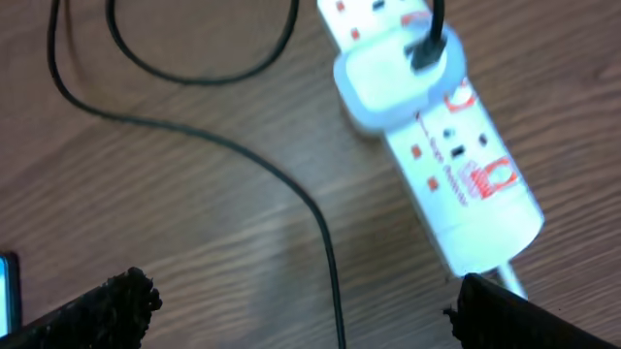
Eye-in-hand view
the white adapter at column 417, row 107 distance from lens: 17cm.
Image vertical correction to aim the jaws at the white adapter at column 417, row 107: Up.
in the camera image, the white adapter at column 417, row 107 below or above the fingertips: Above.
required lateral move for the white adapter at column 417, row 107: Right.
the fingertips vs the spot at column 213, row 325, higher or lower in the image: Higher.
